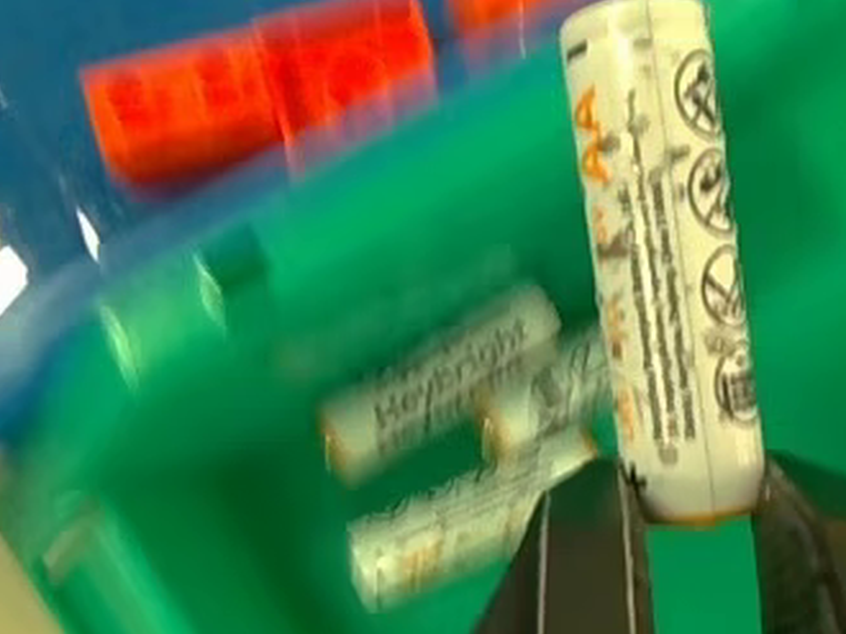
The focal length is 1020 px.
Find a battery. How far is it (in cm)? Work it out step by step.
Location: (639, 68)
Opposite edges: (595, 270), (737, 249)
Apparent size = √((737 - 595)² + (270 - 249)²) = 144 px
True size ≈ 1.3 cm
Depth = focal length · true size / apparent size = 1020 · 1.3 / 144 = 9.2 cm
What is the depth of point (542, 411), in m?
0.182
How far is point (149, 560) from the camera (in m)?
0.137
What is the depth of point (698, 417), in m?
0.091
